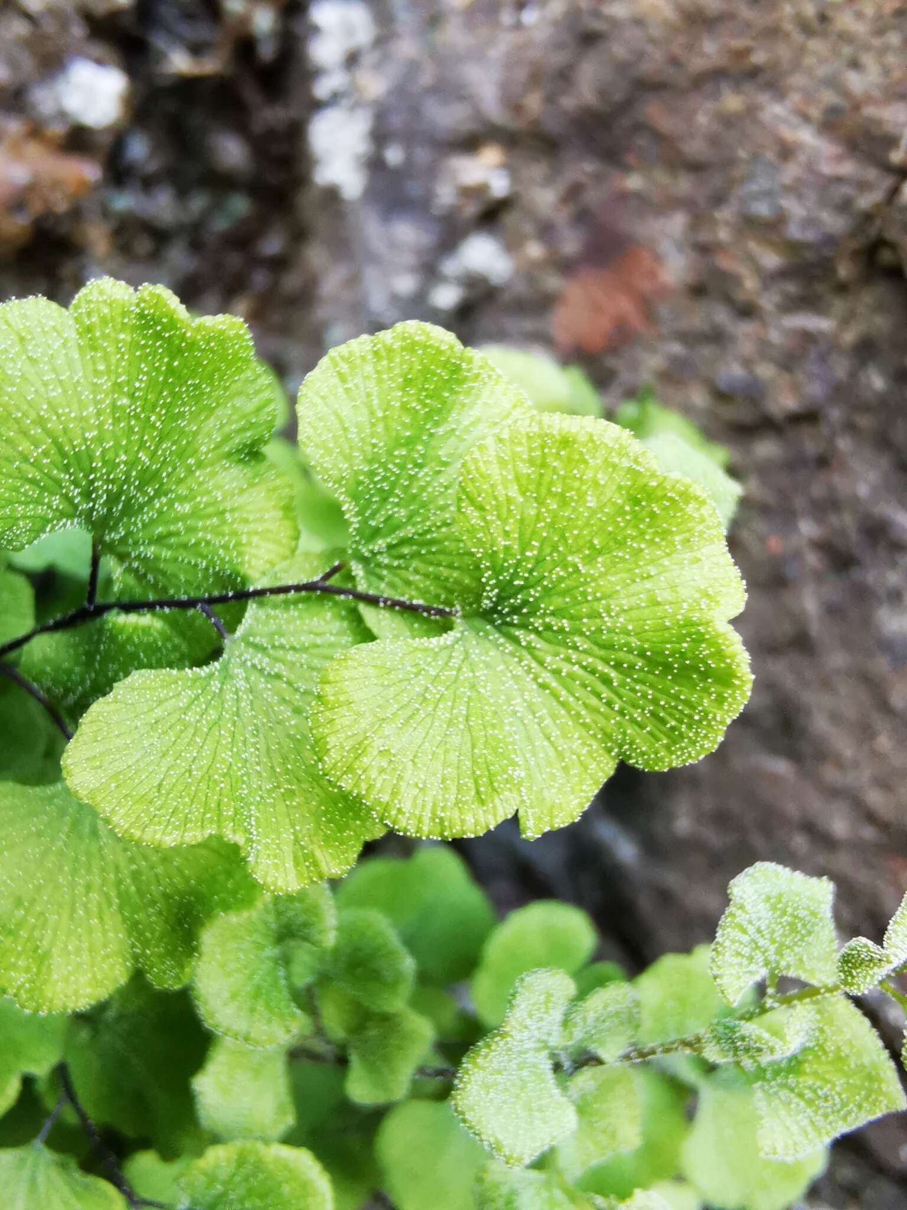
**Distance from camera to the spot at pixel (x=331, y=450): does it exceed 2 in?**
yes

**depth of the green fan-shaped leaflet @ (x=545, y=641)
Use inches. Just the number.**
2.3

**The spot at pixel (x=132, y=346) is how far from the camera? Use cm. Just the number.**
6.0

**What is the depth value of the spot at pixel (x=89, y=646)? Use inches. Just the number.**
2.7

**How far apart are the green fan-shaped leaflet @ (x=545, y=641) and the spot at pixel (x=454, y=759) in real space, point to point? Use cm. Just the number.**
0.7

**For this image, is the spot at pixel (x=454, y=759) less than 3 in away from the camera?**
yes

